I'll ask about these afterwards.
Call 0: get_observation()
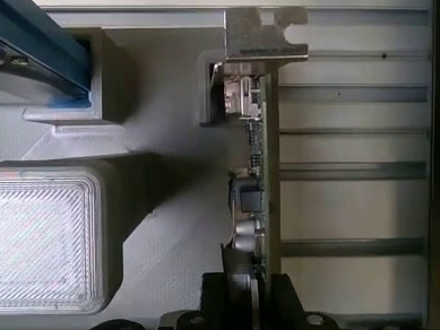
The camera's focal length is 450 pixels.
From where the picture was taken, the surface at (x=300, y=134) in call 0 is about 22.7 cm away.
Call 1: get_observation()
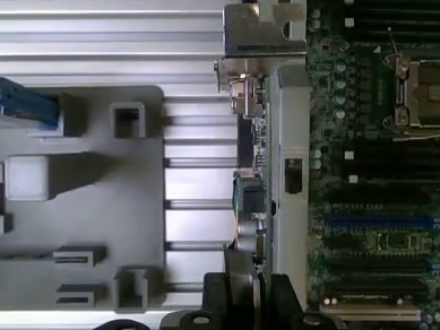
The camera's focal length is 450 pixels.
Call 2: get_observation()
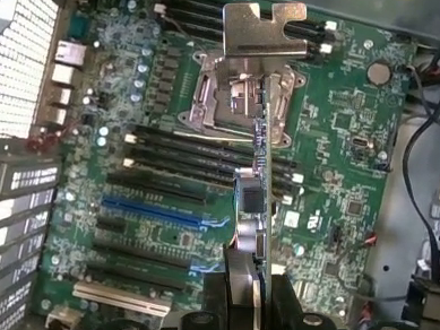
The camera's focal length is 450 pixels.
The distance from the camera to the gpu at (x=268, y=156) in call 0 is 15.8 cm.
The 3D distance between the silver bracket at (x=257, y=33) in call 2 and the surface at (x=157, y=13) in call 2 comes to 26.0 cm.
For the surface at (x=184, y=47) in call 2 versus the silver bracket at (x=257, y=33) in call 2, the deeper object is the surface at (x=184, y=47) in call 2.
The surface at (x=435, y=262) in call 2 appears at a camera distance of 39.3 cm.
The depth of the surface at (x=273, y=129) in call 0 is 15.8 cm.
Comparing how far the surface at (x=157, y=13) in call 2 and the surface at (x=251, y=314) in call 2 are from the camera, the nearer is the surface at (x=251, y=314) in call 2.
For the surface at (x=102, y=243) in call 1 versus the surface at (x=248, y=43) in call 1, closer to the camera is the surface at (x=248, y=43) in call 1.
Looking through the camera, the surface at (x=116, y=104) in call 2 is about 39.3 cm away.
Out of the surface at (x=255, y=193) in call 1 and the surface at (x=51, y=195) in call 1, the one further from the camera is the surface at (x=51, y=195) in call 1.
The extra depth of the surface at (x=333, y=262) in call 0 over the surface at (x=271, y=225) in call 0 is 6.9 cm.
